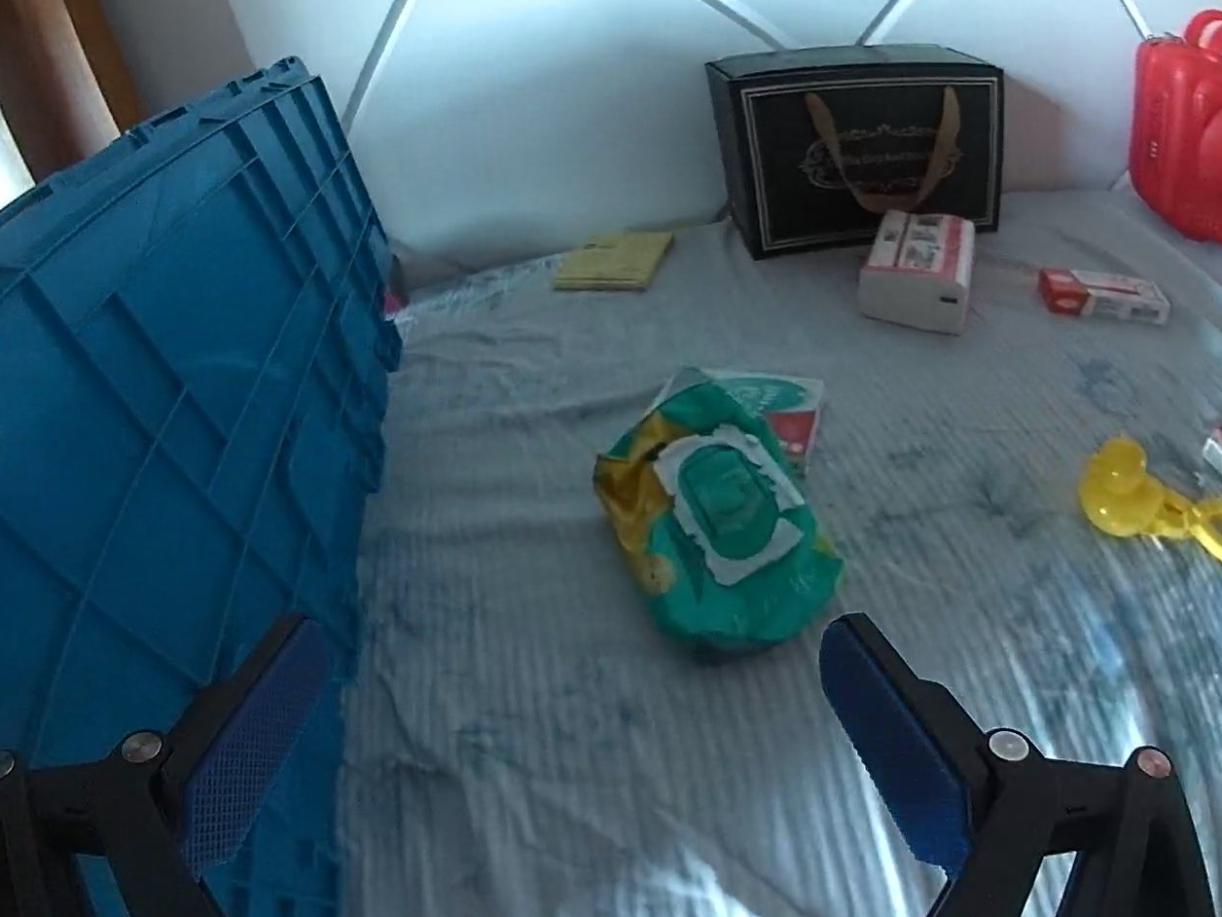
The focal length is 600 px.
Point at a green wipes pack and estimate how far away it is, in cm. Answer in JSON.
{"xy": [720, 528], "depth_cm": 30.7}
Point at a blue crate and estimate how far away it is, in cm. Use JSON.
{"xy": [83, 459], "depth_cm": 12.7}
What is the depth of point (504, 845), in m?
0.24
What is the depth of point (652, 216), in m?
0.65
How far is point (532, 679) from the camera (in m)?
0.31
